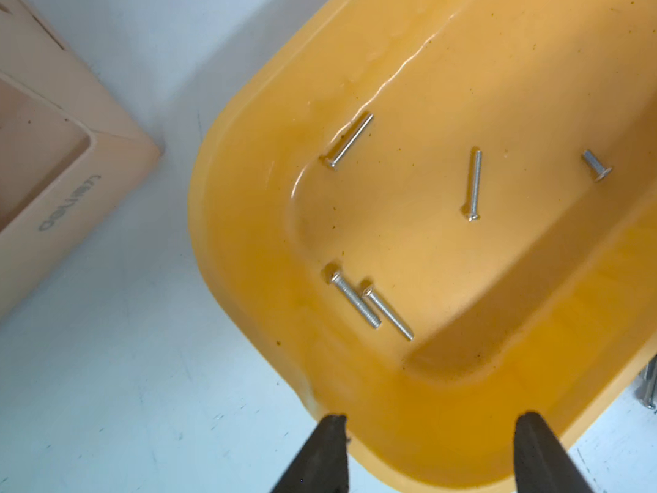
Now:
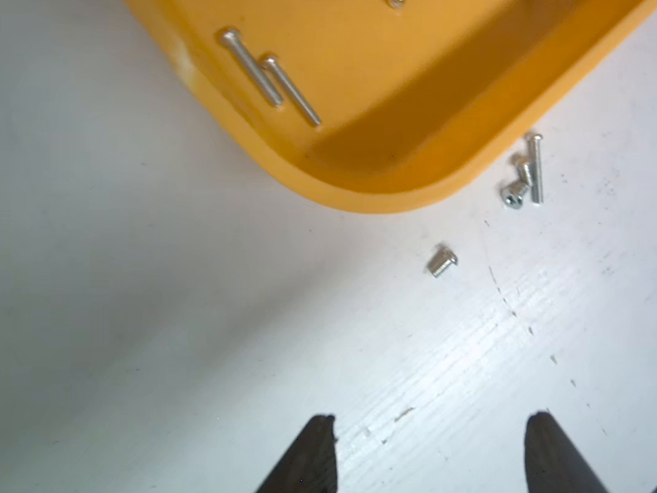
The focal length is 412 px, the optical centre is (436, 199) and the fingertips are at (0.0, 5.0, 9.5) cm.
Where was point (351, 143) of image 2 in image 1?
[440, 347]
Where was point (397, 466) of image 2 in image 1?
out of view
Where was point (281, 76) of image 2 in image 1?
[377, 300]
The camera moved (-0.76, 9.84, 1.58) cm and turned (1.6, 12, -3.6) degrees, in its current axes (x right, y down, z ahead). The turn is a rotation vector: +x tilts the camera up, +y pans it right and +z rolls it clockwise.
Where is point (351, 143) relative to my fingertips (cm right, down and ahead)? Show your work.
Same point in image 1: (440, 347)
Lens distortion: small
With the camera's turn undone = (440, 347) rotated by (-1.6, -12, 3.6) degrees = (342, 361)
Disparity in y = 361 - 143 = 218 px
Pixels from centre = 361 - 199 = 162 px
Depth = (focal length * move down - pixels from centre * move ahead) / disparity = (412 * 9.84 - 162 * 1.58) / 218 = (4054.08 - 255.96) / 218 = 3798.12 / 218 = 17.4 cm
Right of the camera ~ -3.6 cm
Down from the camera ~ -2.2 cm
From the fingertips = (right, down, depth) - fingertips = (-3.6, -2.2, 17.4) - (0.0, 5.0, 9.5) = (-3.6, -7.2, 7.9) cm
Would closing now pinch that exact spot? no
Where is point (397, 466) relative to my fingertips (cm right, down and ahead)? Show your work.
Same point in image 1: out of view, so can't triangulate
Depth ~ 18.5 cm
Right of the camera ~ -1.7 cm
Down from the camera ~ 11.2 cm
From the fingertips = (right, down, depth) - fingertips = (-1.7, 11.2, 18.5) - (0.0, 5.0, 9.5) = (-1.7, 6.2, 9.0) cm
Would closing now pinch that exact spot? no
